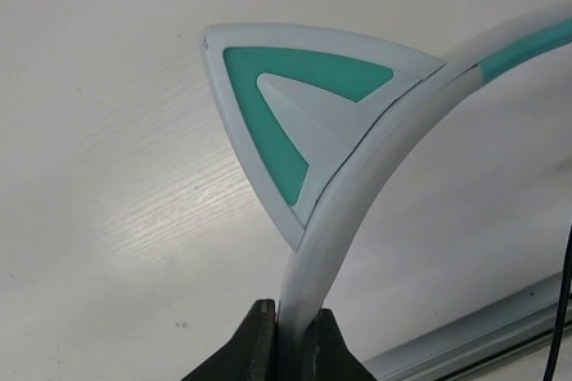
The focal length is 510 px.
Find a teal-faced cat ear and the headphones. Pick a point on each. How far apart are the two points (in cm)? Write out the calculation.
Teal-faced cat ear: pixel (300, 92), depth ~ 11.0 cm
Headphones: pixel (325, 108), depth ~ 11.1 cm
Offset across the image ~ 0.7 cm
Depth offset = 11.1 - 11.0 = 0.1 cm
Total distance = sqrt(offset across the image**2 + depth offset**2) = sqrt(0.7**2 + 0.1**2) = 0.7 cm
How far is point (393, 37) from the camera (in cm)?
32.6
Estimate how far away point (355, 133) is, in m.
0.112
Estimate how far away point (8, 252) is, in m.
0.372
